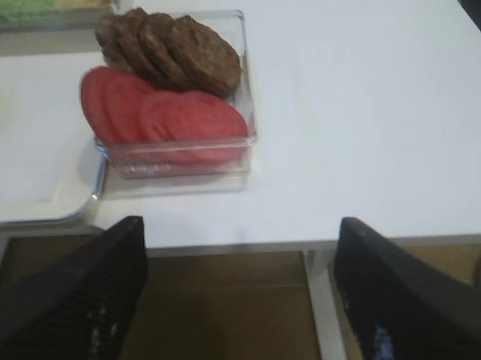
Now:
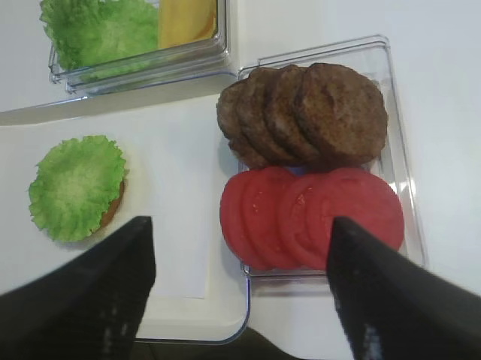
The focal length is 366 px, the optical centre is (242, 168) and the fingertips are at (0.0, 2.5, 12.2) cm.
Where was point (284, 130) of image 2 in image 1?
[153, 42]
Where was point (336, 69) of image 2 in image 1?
[203, 27]
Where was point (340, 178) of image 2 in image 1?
[197, 96]
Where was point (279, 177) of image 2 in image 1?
[143, 85]
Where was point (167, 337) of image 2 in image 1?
out of view
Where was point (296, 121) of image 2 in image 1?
[165, 43]
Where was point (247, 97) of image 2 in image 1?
[125, 18]
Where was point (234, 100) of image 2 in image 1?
[112, 20]
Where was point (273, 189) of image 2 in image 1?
[136, 90]
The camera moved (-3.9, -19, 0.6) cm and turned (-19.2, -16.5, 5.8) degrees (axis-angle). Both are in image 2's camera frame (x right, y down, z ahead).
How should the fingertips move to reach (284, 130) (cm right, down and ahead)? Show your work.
In image 1: (153, 42)
Lens distortion: small
Without the rotation = (153, 42) rotated by (19.2, 16.5, -5.8) degrees = (233, -105)
Shift in y = -105 − 130 = -235 px
Pixels from centre = -105 − 168 = -273 px
Depth = (focal length × move down − pixels from centre × move ahead) / shift = (366 × (-19) − (-273) × 0.6) / (-235) = (-6954 − (-163.8)) / (-235) = -6790.2 / (-235) = 28.9 cm
Right of the camera = (x − centre x) × depth / focal length = (284 − 242) × 28.9 / 366 = 3.3 cm
Down from the camera = (y − centre y) × depth / focal length = (130 − 168) × 28.9 / 366 = -3.0 cm
From the fingertips = (right, down, depth) − fingertips = (3.3, -3.0, 28.9) − (0.0, 2.5, 12.2) = (3.3, -5.5, 16.7) cm
If I closed now, would that point be between the fingertips? no
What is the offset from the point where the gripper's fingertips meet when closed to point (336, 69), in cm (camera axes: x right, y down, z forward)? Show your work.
In image 1: (203, 27)
Lens distortion: small
Without the rotation = (203, 27) rotated by (19.2, 16.5, -5.8) degrees = (289, -144)
Shift in y = -144 − 69 = -213 px
Pixels from centre = -144 − 168 = -312 px
Depth = (focal length × move down − pixels from centre × move ahead) / shift = (366 × (-19) − (-312) × 0.6) / (-213) = (-6954 − (-187.2)) / (-213) = -6766.8 / (-213) = 31.8 cm
Right of the camera = (x − centre x) × depth / focal length = (336 − 242) × 31.8 / 366 = 8.2 cm
Down from the camera = (y − centre y) × depth / focal length = (69 − 168) × 31.8 / 366 = -8.6 cm
From the fingertips = (right, down, depth) − fingertips = (8.2, -8.6, 31.8) − (0.0, 2.5, 12.2) = (8.2, -11.1, 19.6) cm
If I closed now, would that point be between the fingertips? no
